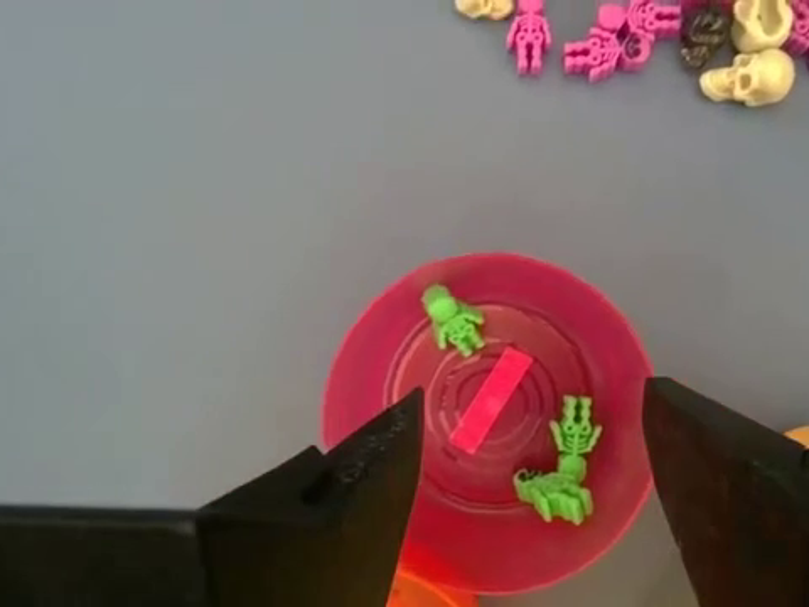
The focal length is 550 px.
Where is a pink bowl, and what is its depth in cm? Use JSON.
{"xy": [491, 420], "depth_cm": 22.9}
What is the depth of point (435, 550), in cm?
20.7
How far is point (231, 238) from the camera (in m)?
0.240
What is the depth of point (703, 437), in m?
0.082
